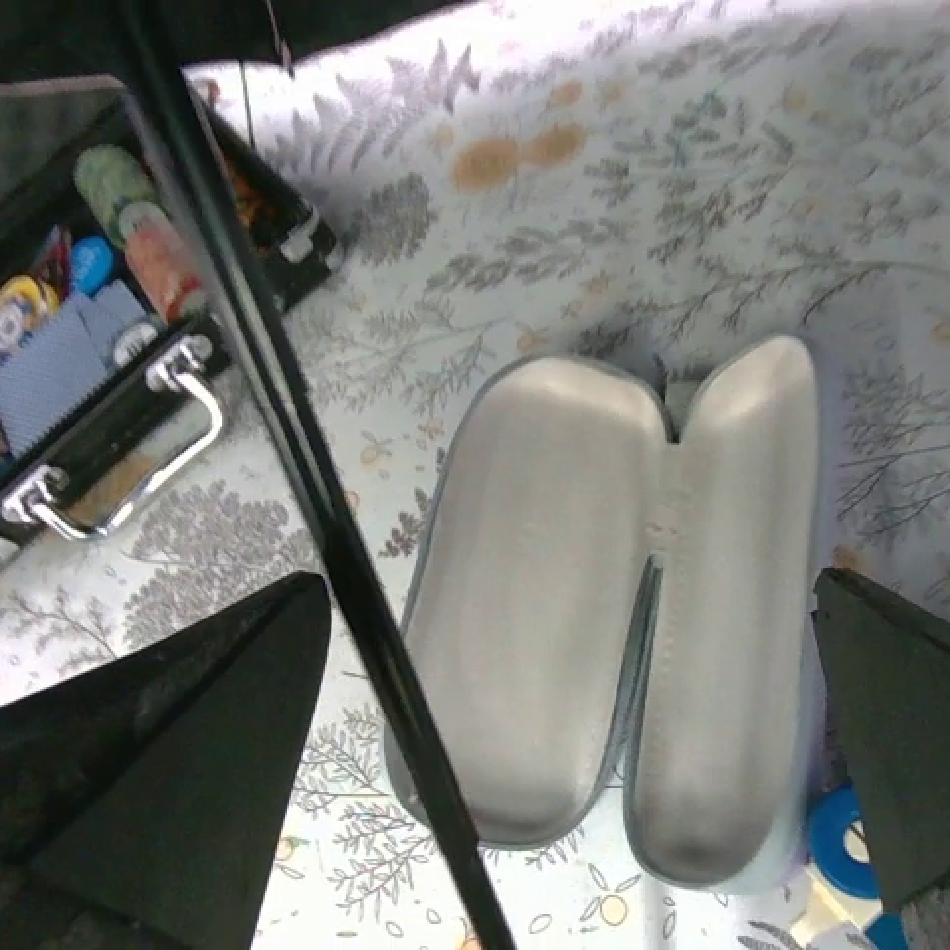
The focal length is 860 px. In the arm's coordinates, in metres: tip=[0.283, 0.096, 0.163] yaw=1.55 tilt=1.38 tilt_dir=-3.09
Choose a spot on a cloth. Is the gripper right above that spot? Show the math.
Cloth: pixel (632, 183)
Spot straight below the gripper: (731, 744)
Offset right in the picture ≈ -0.027 m
Offset up in the picture ≈ 0.270 m
Picture right, in the arm's axes = (cos(yaw), sin(yaw)) = (cos(1.55), sin(1.55)) = (0.021, 1.000)
Picture up, in the arm's axes = (-sin(yaw), cos(yaw)) = (-1.000, 0.021)
Move = offset right × picture right + offset up × picture up = -0.027 × (0.021, 1.000) + 0.270 × (-1.000, 0.021) = (-0.271, -0.021) m
New position = tip + move = (0.283, 0.096) + (-0.271, -0.021) = (0.012, 0.075) m
Length of the move = √((-0.271)² + (-0.021)²) = 0.272 m
Lined up (within 0.02 m)? 0.272 ≥ 0.02, so no
